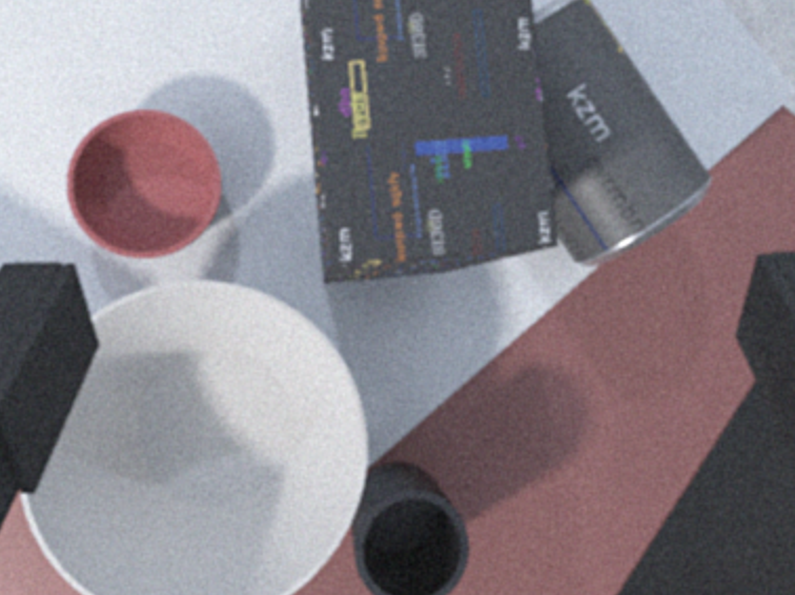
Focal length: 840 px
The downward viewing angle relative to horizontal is 85°.
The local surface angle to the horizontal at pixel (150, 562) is 67°.
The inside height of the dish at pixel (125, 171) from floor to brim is 0.02m.
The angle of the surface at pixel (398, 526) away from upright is 90°.
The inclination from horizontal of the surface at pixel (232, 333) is 66°.
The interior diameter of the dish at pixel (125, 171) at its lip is 0.06m.
